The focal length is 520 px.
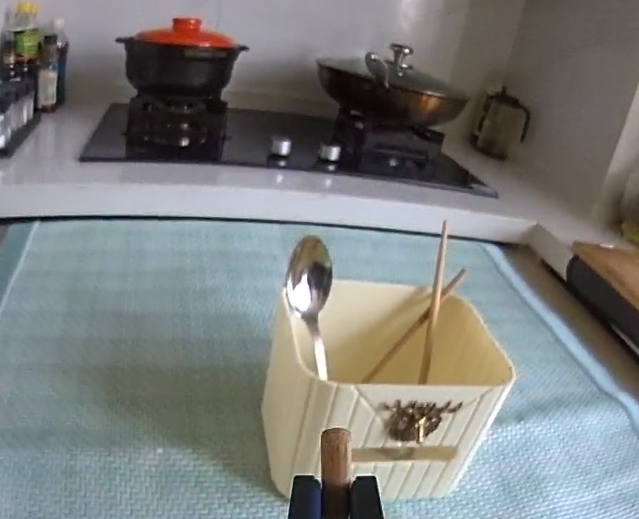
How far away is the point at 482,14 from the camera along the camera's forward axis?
126.9 centimetres

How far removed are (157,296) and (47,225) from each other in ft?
0.807

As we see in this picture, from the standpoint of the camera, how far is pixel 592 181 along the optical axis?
1.040 metres

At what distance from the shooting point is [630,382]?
60.5cm

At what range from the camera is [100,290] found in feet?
1.849

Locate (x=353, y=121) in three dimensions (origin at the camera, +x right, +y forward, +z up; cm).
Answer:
(6.8, 106.0, 28.7)

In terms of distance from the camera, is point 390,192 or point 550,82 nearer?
point 390,192

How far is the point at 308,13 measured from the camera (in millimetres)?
1183

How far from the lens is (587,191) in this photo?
3.461 feet

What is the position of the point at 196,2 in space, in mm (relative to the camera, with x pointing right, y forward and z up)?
(-280, 1105, 610)

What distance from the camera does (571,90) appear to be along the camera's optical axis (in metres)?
1.108

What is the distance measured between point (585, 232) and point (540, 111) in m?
0.439

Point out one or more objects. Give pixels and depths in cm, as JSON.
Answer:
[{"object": "spoon", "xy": [307, 293], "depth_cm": 39.6}, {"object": "mat", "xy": [97, 408], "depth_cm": 40.8}, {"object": "holder", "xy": [390, 404], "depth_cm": 32.1}]

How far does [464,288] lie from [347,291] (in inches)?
14.44

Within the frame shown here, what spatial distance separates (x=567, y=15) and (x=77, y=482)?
4.442ft

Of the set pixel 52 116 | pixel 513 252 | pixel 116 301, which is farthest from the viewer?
pixel 52 116

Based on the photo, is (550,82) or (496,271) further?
(550,82)

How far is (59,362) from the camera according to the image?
448 mm
